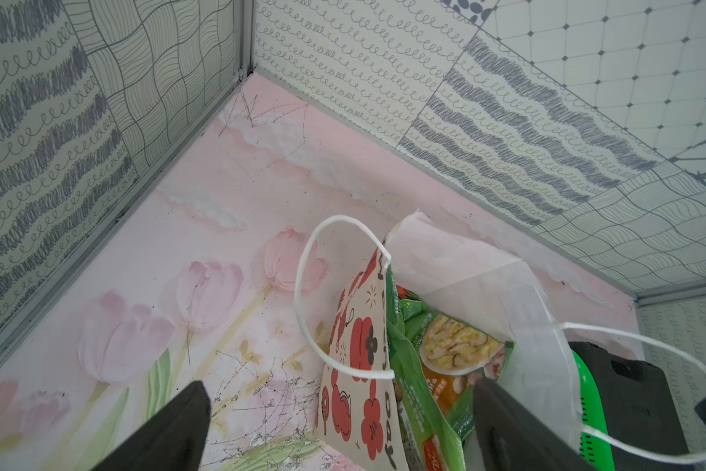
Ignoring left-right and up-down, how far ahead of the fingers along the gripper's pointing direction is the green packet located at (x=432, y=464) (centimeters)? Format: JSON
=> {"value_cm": 4.0}
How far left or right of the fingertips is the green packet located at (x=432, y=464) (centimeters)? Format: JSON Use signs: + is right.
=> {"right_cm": 6.2}
